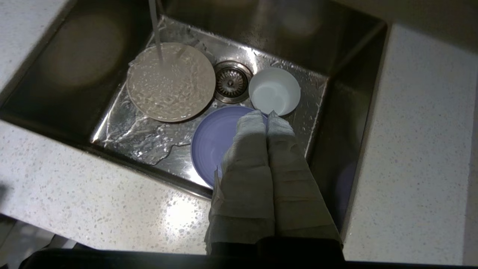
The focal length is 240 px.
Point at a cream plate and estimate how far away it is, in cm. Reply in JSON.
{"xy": [171, 81], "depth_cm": 55.4}
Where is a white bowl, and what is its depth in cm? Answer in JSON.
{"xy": [275, 91], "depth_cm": 59.2}
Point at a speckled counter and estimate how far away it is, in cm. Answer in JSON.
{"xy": [74, 179], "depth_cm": 29.5}
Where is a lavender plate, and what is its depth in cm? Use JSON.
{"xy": [214, 136], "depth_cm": 53.0}
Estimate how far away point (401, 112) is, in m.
0.370
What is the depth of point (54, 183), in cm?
29.2
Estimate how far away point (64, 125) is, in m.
0.433
